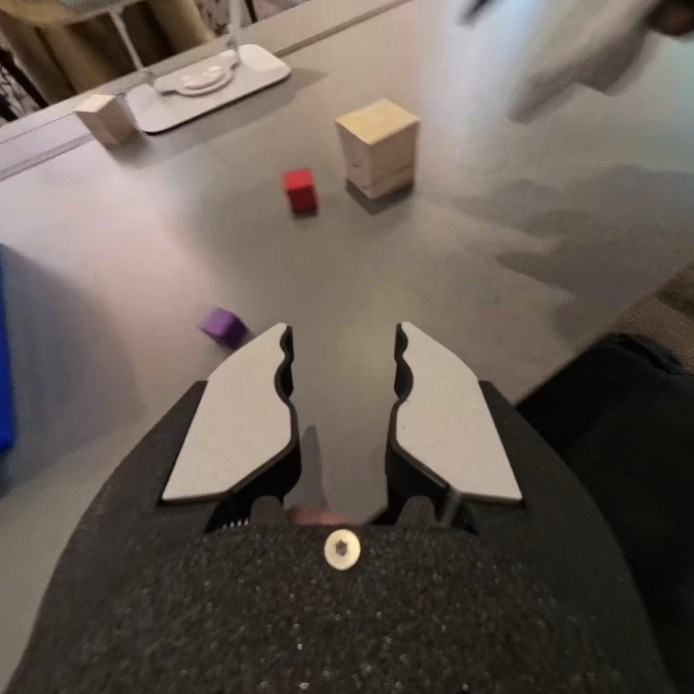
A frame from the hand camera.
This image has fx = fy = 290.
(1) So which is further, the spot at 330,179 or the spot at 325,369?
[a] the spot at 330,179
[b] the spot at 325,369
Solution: a
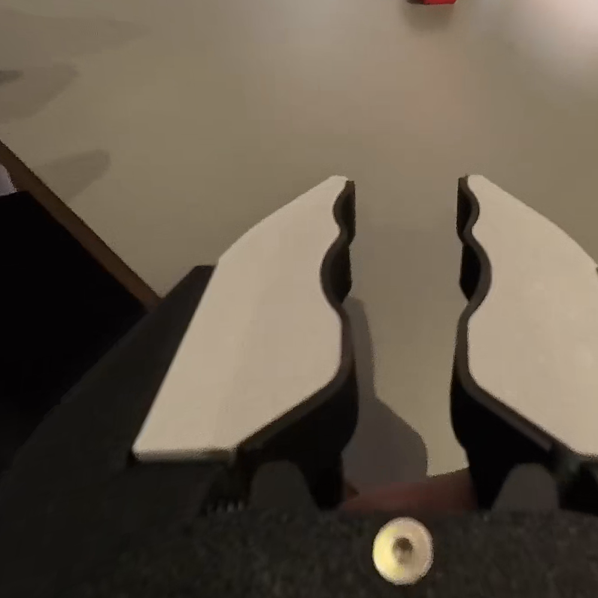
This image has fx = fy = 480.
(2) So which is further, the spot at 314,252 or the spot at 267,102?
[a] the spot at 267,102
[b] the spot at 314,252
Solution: a
